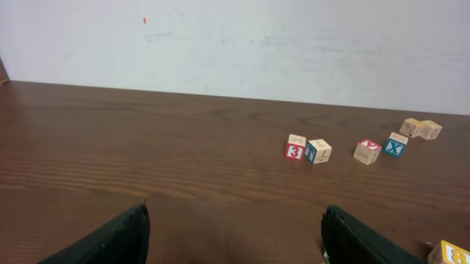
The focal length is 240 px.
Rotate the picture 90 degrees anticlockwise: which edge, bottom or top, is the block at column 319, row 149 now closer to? top
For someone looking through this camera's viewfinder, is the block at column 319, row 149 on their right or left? right
